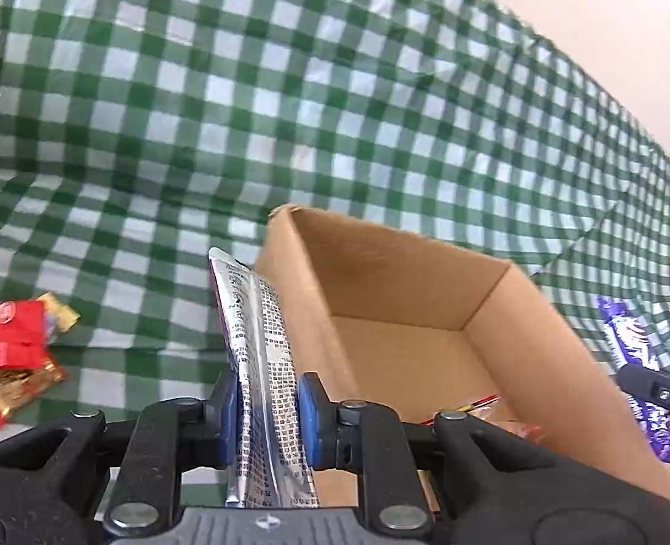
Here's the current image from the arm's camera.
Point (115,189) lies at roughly 48.5 centimetres from the camera.
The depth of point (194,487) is 26.5 centimetres.
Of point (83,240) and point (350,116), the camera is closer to point (83,240).
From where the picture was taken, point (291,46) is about 51.0 centimetres away.
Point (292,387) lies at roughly 13.5 centimetres from the camera.
